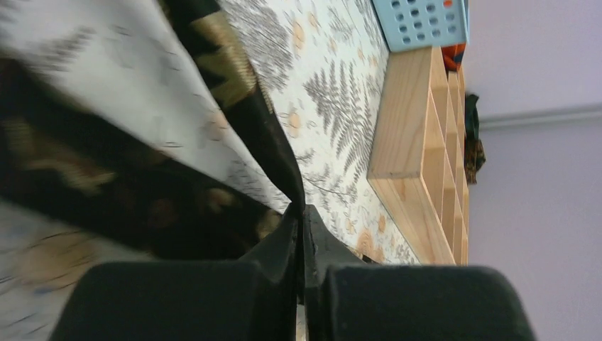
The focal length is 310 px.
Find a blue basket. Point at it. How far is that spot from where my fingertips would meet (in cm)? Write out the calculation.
Where the fingertips would meet: pixel (302, 211), depth ≈ 14.9 cm
Blue basket: pixel (421, 23), depth ≈ 32.0 cm
Ahead = object depth - fingertip depth = 32.0 - 14.9 = 17.1 cm
Right of the fingertips ≈ 12.4 cm
Down from the fingertips ≈ -17.7 cm
Distance = √(ahead² + right² + down²) = √(17.1² + 12.4² + (-17.7)²) = 27.6 cm
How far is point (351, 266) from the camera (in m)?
0.03
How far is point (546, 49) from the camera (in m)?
0.58
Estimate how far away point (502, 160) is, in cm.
70.7
